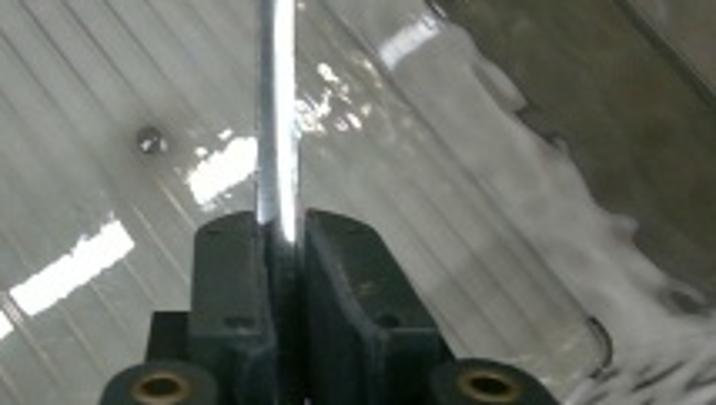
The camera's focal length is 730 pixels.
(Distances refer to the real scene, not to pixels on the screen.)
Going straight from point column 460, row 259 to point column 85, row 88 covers 11.8 cm.
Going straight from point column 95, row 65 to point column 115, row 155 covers 2.9 cm.
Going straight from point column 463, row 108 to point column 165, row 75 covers 8.9 cm.
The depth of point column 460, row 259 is 21.8 cm.
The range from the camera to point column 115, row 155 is 19.3 cm.
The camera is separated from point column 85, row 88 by 19.7 cm.
